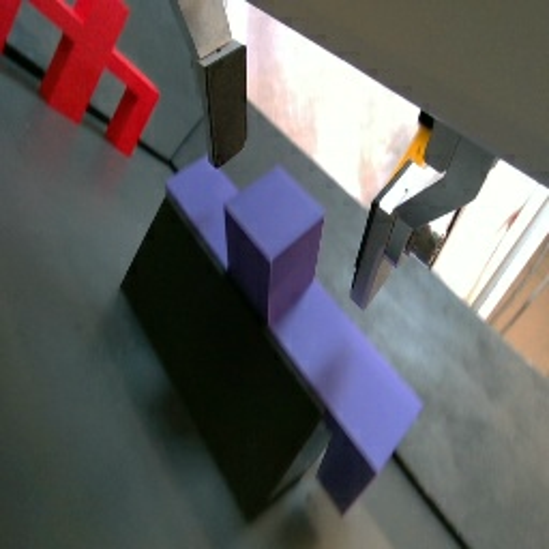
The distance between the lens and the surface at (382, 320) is 40.1 cm.
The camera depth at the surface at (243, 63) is 14.5 cm.
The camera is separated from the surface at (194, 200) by 18.6 cm.
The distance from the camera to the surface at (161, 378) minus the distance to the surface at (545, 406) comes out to -19.8 cm.
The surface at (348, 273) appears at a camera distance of 43.3 cm.
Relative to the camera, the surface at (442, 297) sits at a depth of 42.4 cm.
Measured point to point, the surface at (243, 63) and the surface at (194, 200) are 6.4 cm apart.
